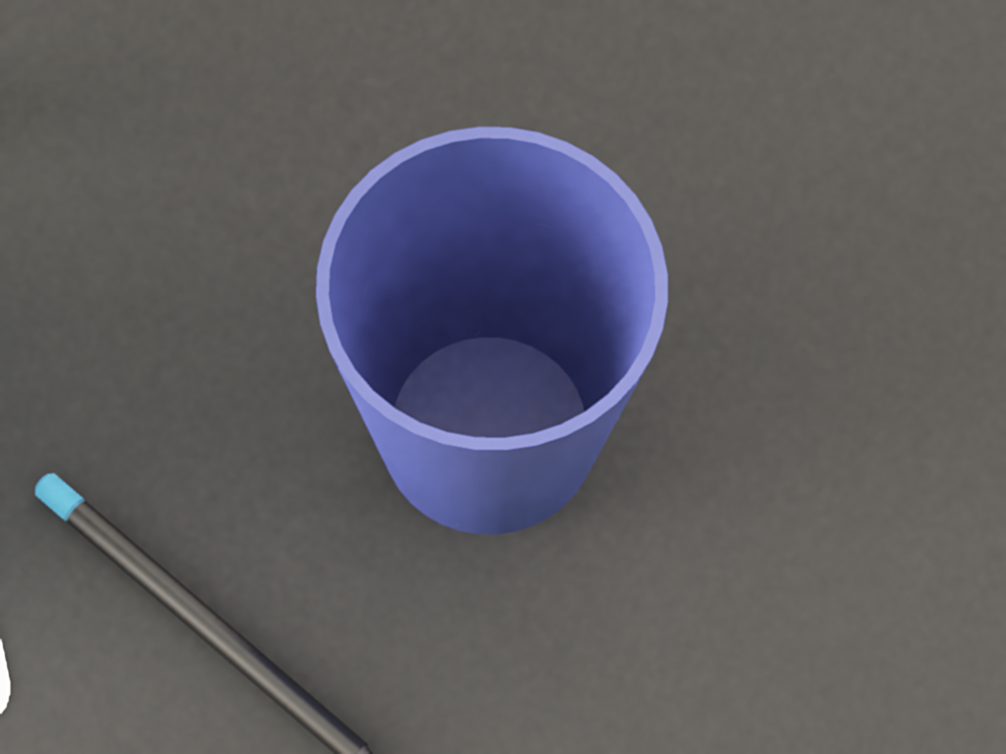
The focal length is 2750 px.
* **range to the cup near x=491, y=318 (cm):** 75.3
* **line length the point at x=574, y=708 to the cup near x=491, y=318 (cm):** 10.9
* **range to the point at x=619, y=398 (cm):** 65.1
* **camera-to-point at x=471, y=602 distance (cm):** 73.9
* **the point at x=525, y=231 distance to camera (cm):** 71.1
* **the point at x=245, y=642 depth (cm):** 72.7
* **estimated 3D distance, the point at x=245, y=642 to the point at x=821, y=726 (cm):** 15.4
